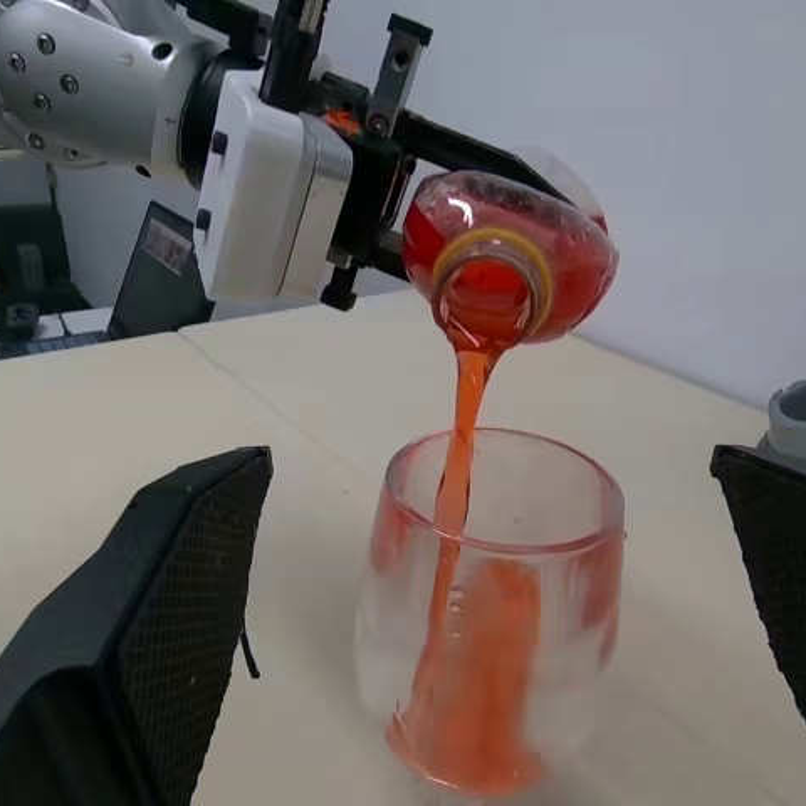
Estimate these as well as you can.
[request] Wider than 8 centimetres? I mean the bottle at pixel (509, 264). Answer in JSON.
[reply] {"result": false}
